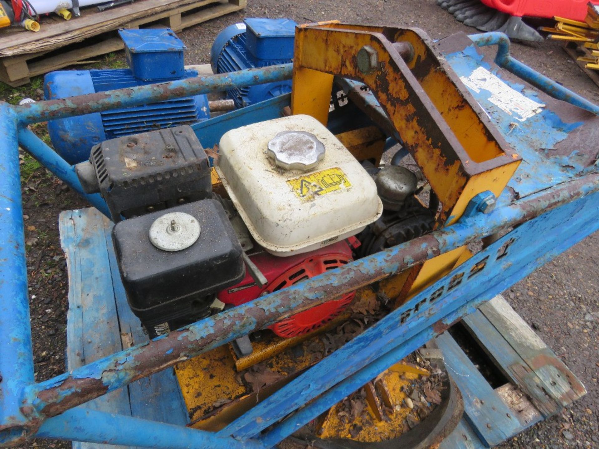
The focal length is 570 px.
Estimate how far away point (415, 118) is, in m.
0.75
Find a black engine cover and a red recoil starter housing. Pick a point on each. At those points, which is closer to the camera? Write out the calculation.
Black engine cover: pixel (177, 271), depth ≈ 65.0 cm
Red recoil starter housing: pixel (291, 277), depth ≈ 79.6 cm
Compare the depths: 65.0 < 79.6
Answer: black engine cover
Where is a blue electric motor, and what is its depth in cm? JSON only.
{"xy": [132, 120], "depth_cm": 129.2}
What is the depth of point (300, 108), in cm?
99.3
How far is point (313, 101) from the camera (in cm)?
99.7
